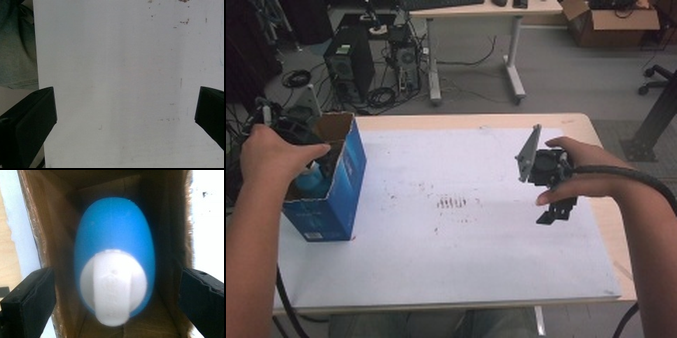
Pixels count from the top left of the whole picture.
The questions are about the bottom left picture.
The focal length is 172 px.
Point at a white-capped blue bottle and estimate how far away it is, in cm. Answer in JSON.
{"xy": [114, 265], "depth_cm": 7.9}
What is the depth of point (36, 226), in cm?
11.2
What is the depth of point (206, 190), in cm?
24.0
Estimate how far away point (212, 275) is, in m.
0.264
